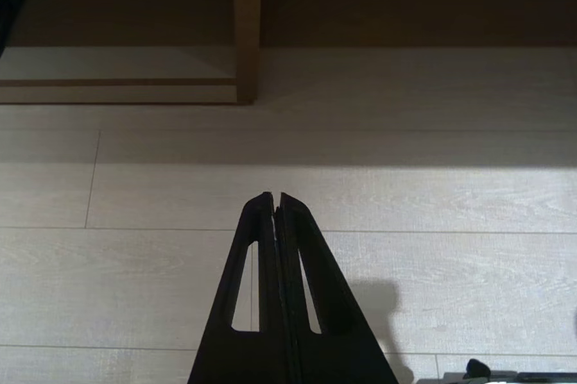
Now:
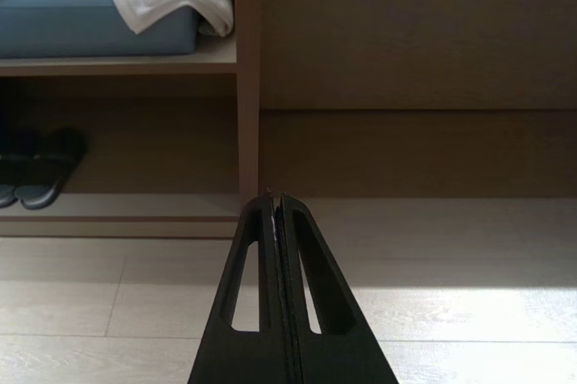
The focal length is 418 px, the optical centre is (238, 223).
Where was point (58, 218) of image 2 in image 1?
[8, 83]
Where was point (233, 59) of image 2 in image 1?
out of view
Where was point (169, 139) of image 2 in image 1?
out of view
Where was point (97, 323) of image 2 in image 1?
[74, 212]
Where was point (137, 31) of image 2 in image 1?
out of view
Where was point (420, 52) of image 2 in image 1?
out of view
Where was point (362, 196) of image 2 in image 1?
[391, 44]
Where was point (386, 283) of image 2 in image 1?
[409, 162]
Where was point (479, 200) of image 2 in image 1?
[538, 50]
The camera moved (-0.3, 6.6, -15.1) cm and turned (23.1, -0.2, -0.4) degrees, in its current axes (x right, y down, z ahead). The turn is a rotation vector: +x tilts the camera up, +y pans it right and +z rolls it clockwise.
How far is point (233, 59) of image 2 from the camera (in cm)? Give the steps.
Match in image 1: out of view, so can't triangulate
Depth ≈ 66.4 cm
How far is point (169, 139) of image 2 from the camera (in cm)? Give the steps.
Match in image 1: out of view, so can't triangulate
Depth ≈ 110.9 cm
